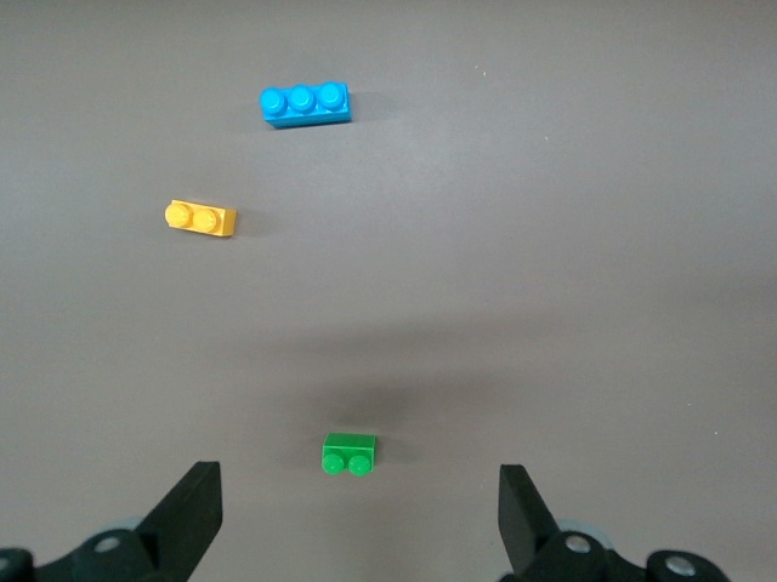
Operator: How long does the green two-stud brick at pixel column 349, row 455 measure from end to end? Tell me briefly.
Robot: It measures roughly 6.3 cm.
Operator: dist the yellow block at pixel column 203, row 218 to the blue three-stud brick at pixel column 306, row 102? Tell me briefly.
Robot: They're about 17.3 cm apart.
Operator: From the camera, how far is the green two-stud brick at pixel column 349, row 455? Use a full sentence.
Robot: The green two-stud brick at pixel column 349, row 455 sits about 56.8 cm away.
Operator: Range to the yellow block? Tell me briefly.
Robot: I'd say 52.9 cm.
